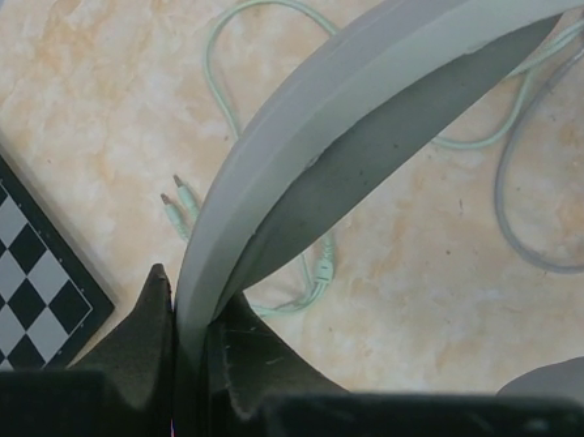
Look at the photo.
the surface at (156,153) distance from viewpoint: 46.5 centimeters.
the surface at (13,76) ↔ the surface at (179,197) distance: 23.5 centimeters.
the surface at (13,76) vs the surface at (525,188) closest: The surface at (525,188).
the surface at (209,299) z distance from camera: 10.0 centimeters.
